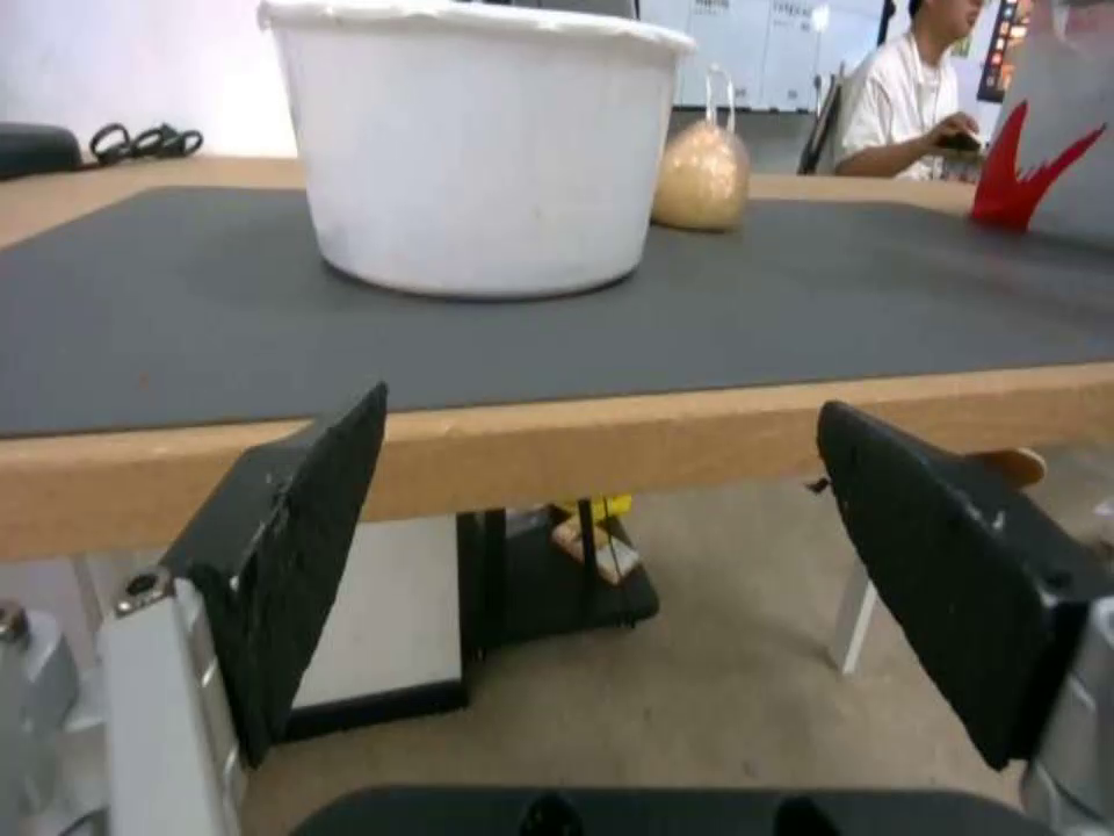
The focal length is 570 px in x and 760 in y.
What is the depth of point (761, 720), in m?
1.10
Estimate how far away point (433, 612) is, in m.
1.03
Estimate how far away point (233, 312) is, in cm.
25.9
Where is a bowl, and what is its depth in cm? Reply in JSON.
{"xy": [470, 151], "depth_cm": 24.4}
